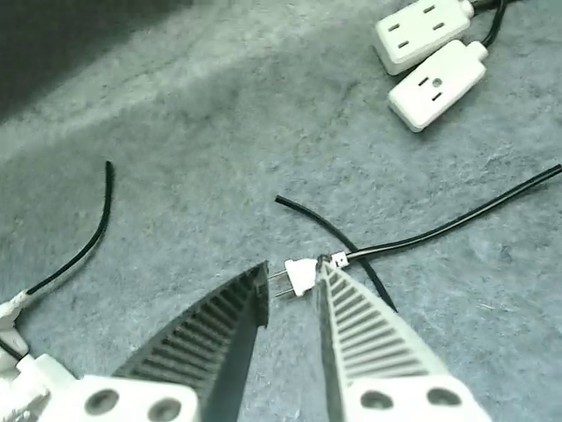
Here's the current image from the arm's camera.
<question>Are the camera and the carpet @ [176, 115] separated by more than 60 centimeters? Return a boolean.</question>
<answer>False</answer>
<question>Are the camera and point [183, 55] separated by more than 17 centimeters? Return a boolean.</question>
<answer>True</answer>
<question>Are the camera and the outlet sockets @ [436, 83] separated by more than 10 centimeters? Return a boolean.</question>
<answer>True</answer>
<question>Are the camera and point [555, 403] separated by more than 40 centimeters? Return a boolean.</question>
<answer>False</answer>
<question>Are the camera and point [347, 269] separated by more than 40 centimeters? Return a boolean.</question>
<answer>False</answer>
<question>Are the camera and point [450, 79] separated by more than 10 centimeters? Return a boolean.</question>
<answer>True</answer>
